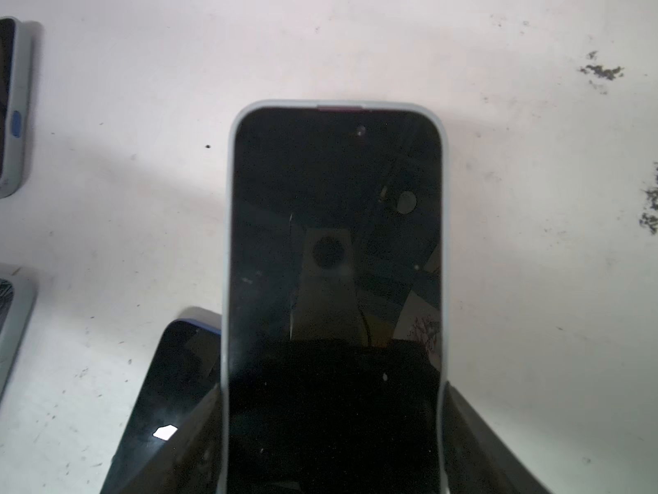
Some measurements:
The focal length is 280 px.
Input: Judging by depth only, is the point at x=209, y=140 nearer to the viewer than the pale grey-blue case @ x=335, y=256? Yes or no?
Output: no
